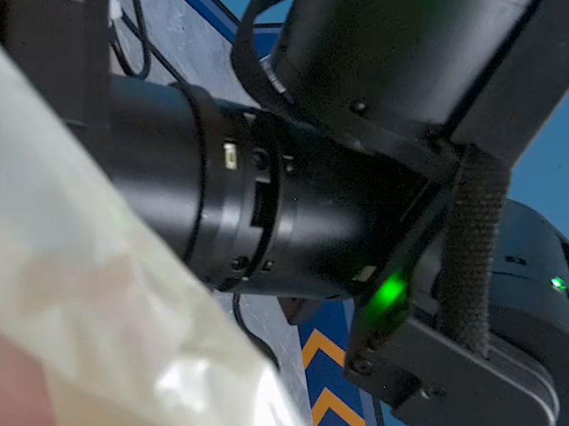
Please report the distance between the lens and the surface at (442,123). Use cm.
14.3 cm.

Given the surface at (424,397) and the surface at (504,20), return the one closer to the camera.
The surface at (504,20).

please estimate depth for the surface at (417,322)
Use cm.
14.2 cm.

So how far away from us is the surface at (486,362) in this picture, in cm?
14.6 cm.

Between the surface at (504,20) and the surface at (407,314), what's the distance, in cm?
6.3 cm.

Work out how far the surface at (307,17) is from the camera's viewpoint. Use cm.
14.4 cm.

So how far away from us is the surface at (407,314) in this picture, in cm?
14.2 cm.

